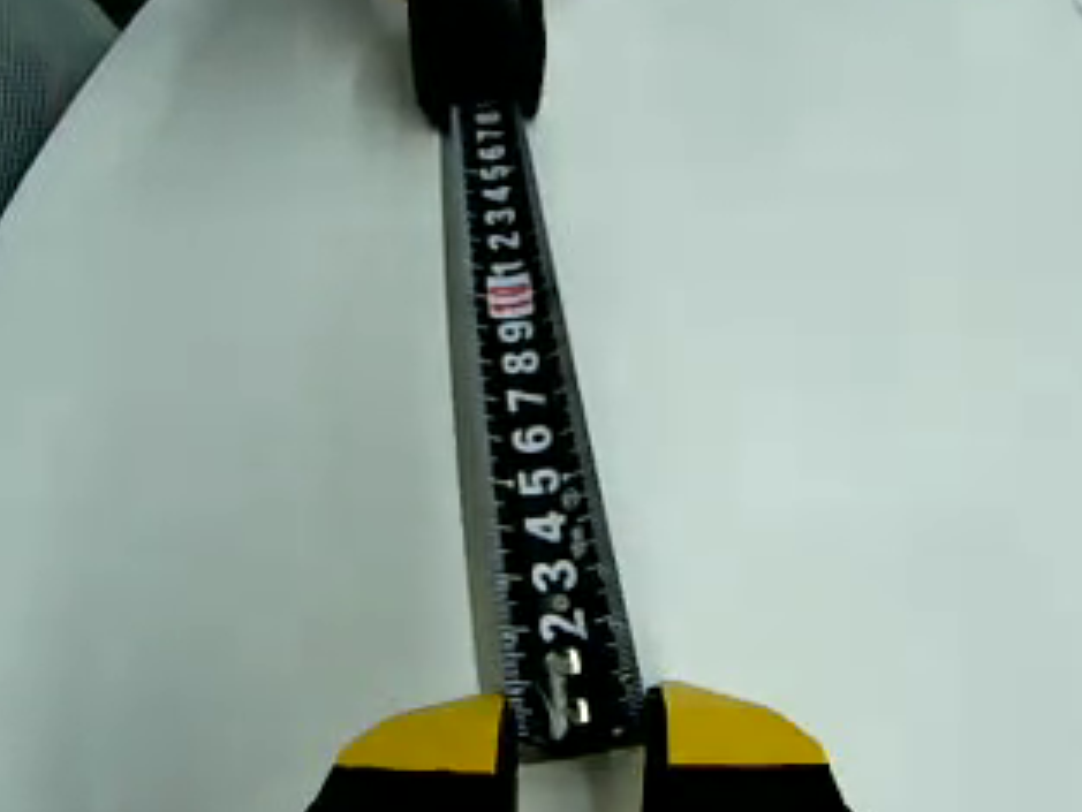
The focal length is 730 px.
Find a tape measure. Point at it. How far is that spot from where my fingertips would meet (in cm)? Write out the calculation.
Where the fingertips would meet: pixel (604, 663), depth ≈ 12.5 cm
Tape measure: pixel (541, 540), depth ≈ 13.6 cm
Forward = object depth − fingertip depth = 13.6 − 12.5 = 1.1 cm
Right of the fingertips ≈ -1.2 cm
Down from the fingertips ≈ -2.1 cm
Distance = √(forward² + right² + down²) = √(1.1² + (-1.2)² + (-2.1)²) = 2.7 cm
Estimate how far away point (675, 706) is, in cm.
9.6
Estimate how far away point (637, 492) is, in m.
0.156
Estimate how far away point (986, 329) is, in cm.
18.8
